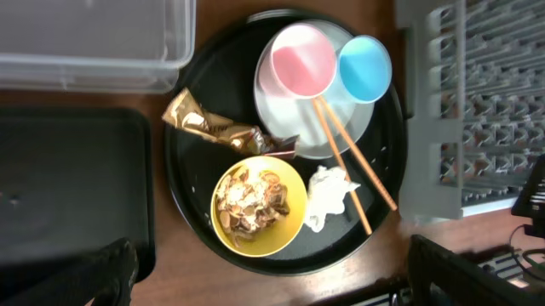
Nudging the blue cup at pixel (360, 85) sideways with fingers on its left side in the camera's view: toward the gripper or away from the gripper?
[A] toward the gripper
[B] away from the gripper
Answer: [B] away from the gripper
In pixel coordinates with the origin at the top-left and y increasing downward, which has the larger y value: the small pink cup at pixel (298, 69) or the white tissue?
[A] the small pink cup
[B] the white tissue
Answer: [B] the white tissue
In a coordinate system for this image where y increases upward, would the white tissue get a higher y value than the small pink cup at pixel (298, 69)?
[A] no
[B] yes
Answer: [A] no
